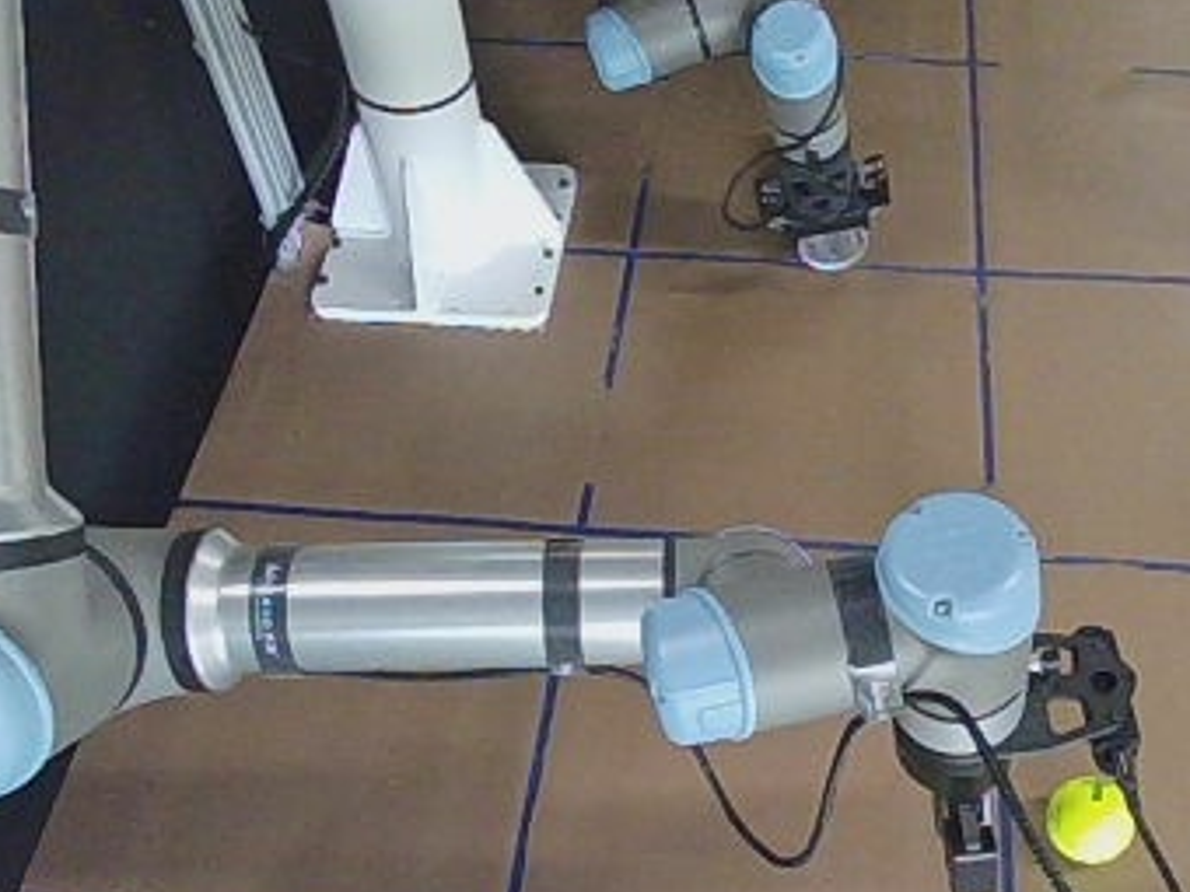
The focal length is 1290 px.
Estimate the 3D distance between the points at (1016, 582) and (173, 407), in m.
1.167
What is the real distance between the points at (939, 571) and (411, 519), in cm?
79.2
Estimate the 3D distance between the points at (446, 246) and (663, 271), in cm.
23.9
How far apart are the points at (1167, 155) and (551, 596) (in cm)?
118.9
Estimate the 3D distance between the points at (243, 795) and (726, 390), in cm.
61.4
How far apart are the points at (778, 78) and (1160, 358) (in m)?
0.513
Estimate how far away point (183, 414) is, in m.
1.463
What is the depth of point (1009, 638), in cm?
60.9
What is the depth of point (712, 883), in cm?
104.8
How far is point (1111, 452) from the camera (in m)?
1.310
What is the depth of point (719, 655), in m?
0.610
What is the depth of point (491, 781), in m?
1.101
